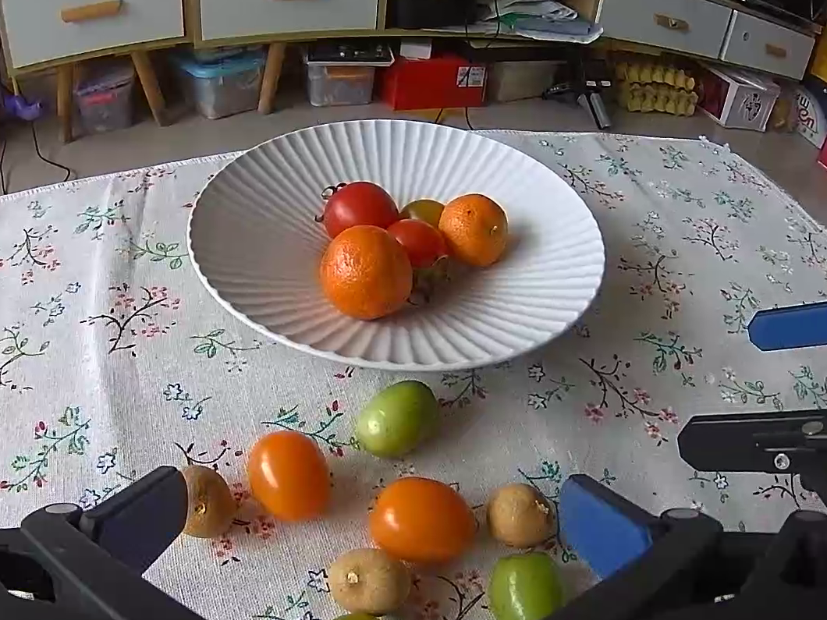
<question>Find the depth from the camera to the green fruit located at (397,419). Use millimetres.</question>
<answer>222 mm.</answer>
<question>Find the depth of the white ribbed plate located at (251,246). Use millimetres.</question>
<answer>284 mm.</answer>
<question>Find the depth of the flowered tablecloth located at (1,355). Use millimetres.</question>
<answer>255 mm.</answer>
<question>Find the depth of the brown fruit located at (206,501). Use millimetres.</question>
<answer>194 mm.</answer>
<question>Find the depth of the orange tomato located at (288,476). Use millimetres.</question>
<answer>200 mm.</answer>
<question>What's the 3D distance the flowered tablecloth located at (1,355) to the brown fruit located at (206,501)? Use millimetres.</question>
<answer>153 mm.</answer>
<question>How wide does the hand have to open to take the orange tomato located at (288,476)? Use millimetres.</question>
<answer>30 mm.</answer>
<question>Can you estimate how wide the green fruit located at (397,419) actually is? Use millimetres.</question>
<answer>35 mm.</answer>
